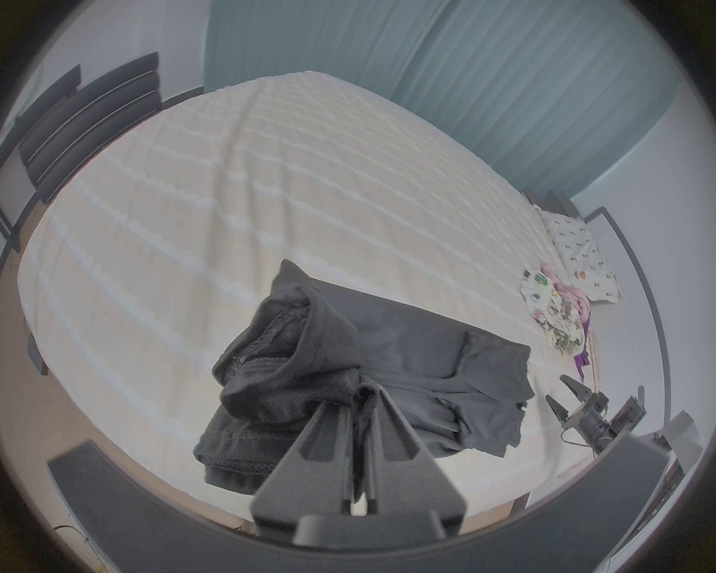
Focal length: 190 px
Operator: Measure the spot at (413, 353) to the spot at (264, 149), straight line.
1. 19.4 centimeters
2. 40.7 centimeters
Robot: 2.
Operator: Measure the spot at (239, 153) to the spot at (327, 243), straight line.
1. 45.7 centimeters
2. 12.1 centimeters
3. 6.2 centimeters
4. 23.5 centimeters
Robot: 4.
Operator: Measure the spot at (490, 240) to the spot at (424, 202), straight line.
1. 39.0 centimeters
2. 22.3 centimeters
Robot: 2.
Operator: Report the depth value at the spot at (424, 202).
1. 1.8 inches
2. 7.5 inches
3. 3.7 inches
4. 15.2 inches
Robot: 4.
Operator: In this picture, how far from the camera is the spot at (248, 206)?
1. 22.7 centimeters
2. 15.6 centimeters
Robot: 1.
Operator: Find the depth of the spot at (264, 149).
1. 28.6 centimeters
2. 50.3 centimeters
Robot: 1.
